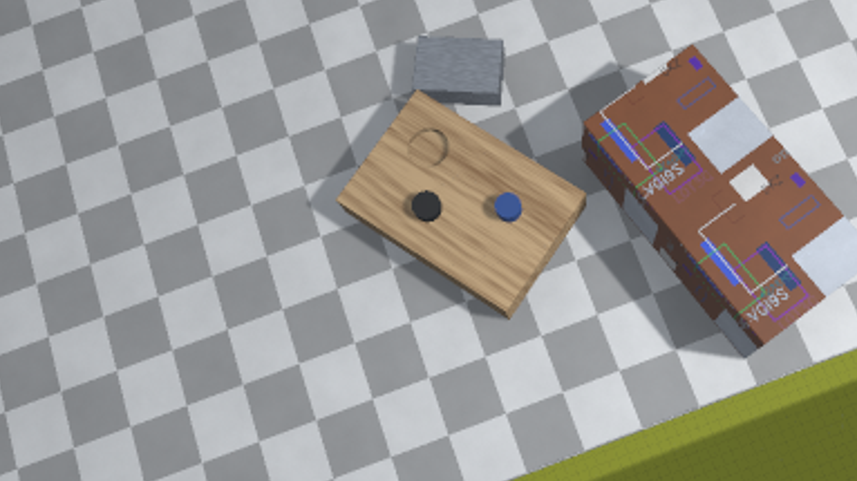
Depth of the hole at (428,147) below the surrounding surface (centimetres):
0.8
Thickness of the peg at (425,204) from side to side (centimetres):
2.7
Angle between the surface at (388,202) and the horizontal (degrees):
0
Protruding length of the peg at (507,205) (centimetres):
1.6
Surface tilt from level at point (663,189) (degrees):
0
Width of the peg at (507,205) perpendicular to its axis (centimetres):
2.4
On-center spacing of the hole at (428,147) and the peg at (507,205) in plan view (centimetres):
9.8
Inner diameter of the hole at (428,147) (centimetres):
3.9
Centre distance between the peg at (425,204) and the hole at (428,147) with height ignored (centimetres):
5.9
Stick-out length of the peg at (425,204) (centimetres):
1.2
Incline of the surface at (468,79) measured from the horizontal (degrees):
2
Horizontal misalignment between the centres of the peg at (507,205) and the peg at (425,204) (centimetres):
7.5
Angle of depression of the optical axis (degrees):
73
